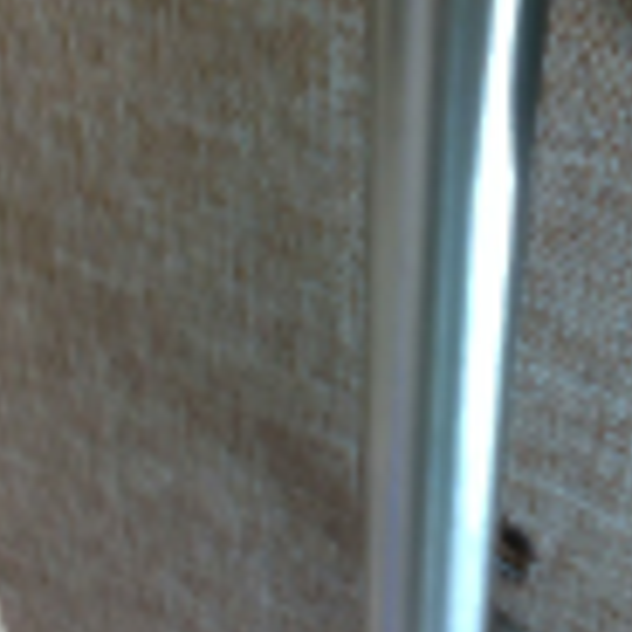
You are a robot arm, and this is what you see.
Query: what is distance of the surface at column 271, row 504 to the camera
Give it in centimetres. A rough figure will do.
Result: 13cm
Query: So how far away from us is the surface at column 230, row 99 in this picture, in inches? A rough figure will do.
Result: 4in
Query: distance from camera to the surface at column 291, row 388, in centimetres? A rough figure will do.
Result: 12cm
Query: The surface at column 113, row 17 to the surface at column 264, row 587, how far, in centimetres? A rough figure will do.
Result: 7cm
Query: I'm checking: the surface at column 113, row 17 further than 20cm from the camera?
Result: no
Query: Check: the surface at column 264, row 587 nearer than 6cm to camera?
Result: no
